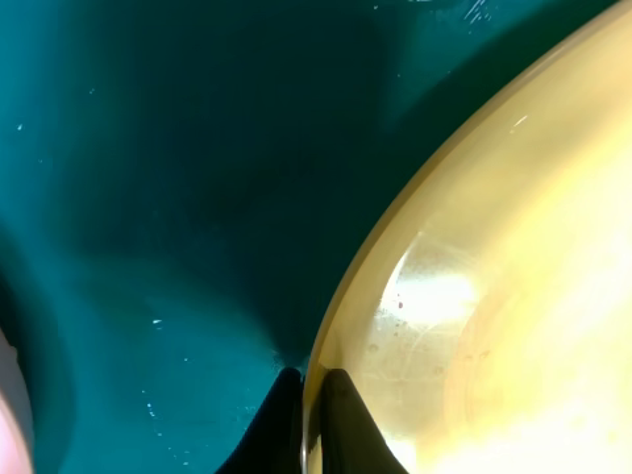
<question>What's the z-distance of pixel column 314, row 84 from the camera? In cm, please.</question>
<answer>The camera is 7.2 centimeters from pixel column 314, row 84.</answer>
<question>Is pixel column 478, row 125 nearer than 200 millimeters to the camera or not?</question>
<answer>Yep.</answer>
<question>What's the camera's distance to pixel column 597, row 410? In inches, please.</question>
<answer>Maybe 4.1 inches.</answer>
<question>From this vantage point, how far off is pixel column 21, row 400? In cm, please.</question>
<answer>9.1 centimeters from the camera.</answer>
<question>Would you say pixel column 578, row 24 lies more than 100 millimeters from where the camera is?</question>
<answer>Nope.</answer>
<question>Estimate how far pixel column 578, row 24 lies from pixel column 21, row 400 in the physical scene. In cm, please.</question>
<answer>They're about 12.9 centimeters apart.</answer>
